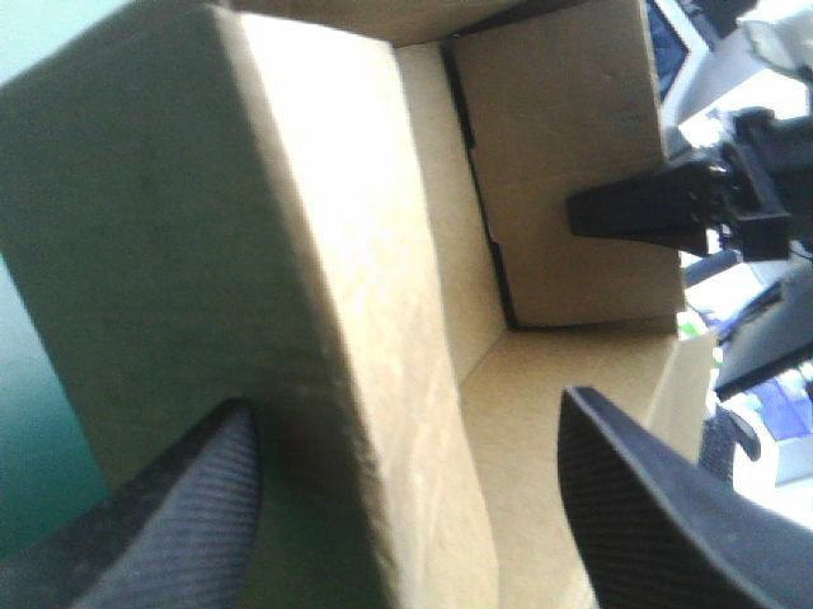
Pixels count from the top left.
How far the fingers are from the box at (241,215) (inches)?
About 2.1 in.
